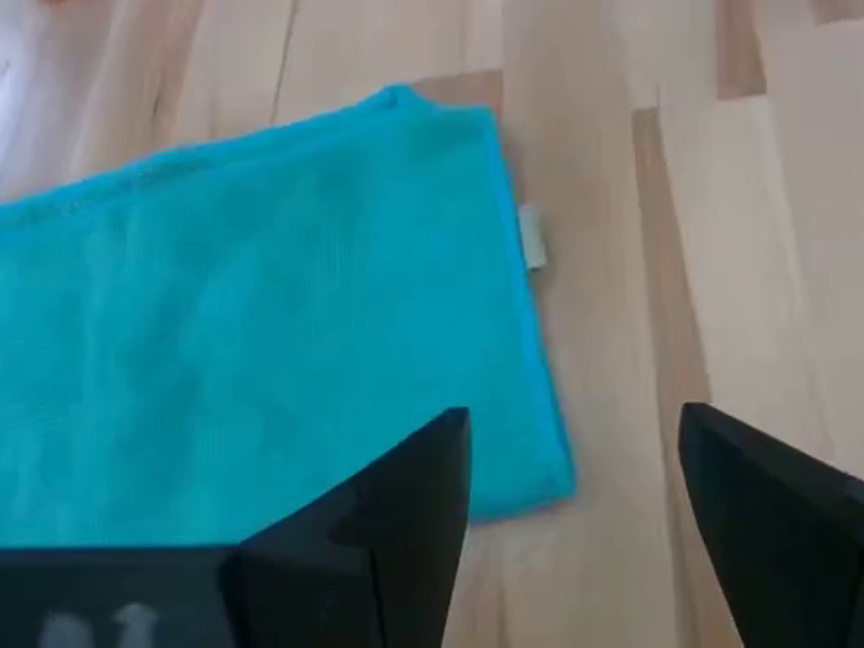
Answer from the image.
In the photo, the small white tag at (526, 215) appears, relative to the teal towel at (231, 308), more to the right.
best vertical move in the frame to get away from the small white tag at (526, 215): down
